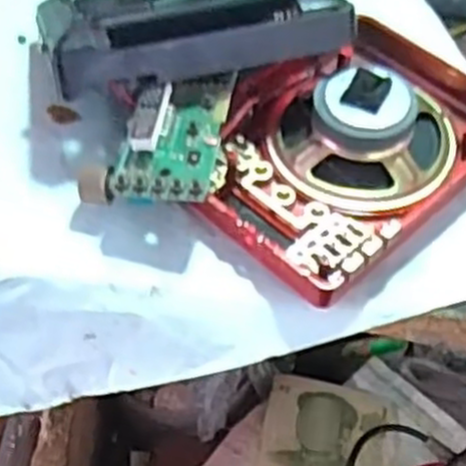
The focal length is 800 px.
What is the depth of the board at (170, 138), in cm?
28.6
